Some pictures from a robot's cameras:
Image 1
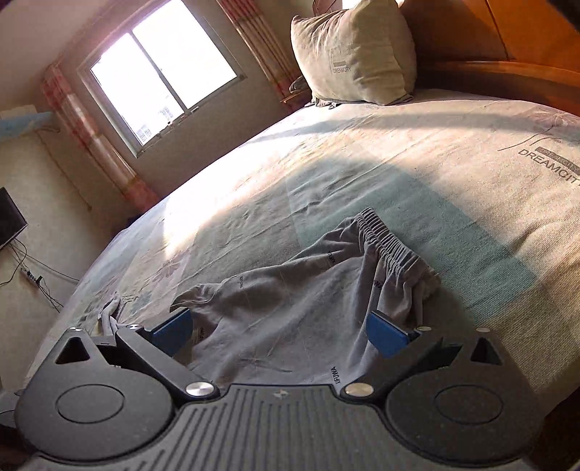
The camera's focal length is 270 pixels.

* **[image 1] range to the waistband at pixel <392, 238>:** 0.22 m
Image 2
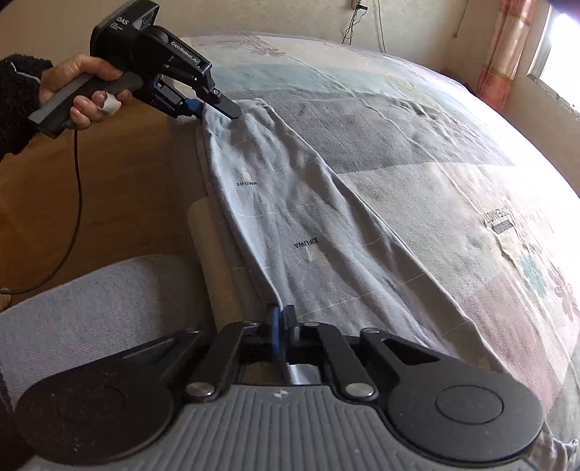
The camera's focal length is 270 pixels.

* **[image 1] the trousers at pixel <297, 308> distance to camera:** 0.26 m
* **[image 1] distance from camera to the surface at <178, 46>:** 2.01 m
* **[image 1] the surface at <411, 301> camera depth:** 0.17 m
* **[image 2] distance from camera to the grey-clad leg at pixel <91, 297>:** 0.17 m
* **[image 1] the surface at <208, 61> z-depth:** 2.13 m
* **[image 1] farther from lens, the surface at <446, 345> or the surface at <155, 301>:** The surface at <155, 301>
